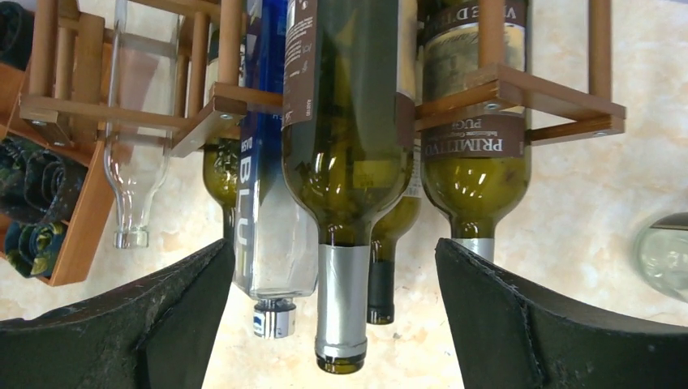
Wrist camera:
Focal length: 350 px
[request] The wine bottle located at (x=395, y=224) is on the left or the right of the end effector? Format: JSON
[reply] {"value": "right"}
[request] Question for the scene: gripper goes 5.6 cm ahead in its facing direction — is the wine bottle located at (x=395, y=224) still beyond it? Format: JSON
[reply] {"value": true}
